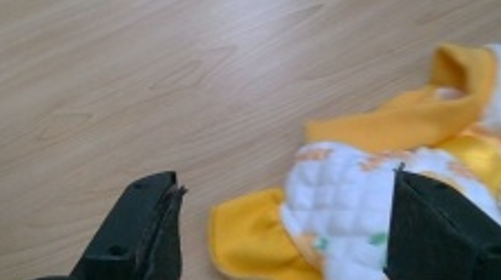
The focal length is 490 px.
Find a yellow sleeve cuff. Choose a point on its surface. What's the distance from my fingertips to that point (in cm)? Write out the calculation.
Where the fingertips would meet: pixel (277, 214), depth ≈ 11.4 cm
Yellow sleeve cuff: pixel (254, 247), depth ≈ 20.4 cm
Ahead = object depth - fingertip depth = 20.4 - 11.4 = 9.0 cm
Right of the fingertips ≈ -0.2 cm
Down from the fingertips ≈ 2.0 cm
Distance = √(ahead² + right² + down²) = √(9.0² + (-0.2)² + 2.0²) = 9.2 cm
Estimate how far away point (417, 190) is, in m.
0.091
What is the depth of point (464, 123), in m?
0.229
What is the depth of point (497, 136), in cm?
22.5
